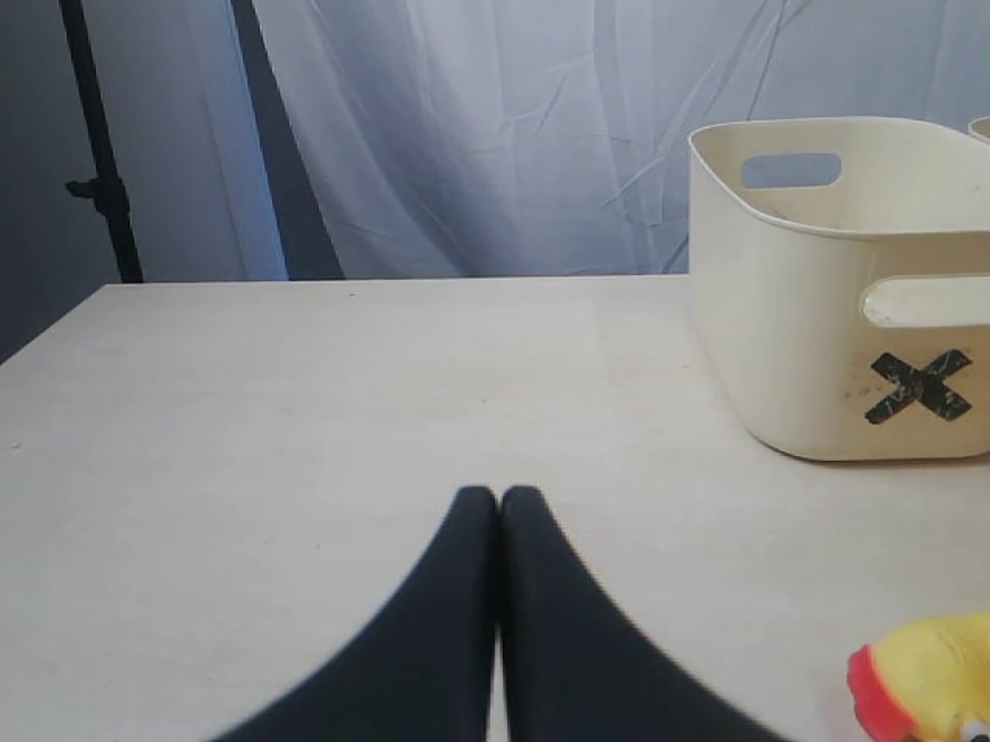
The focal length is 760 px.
Distance from the claw tips to the rubber chicken at pixel (919,680) is estimated at 240 millimeters.
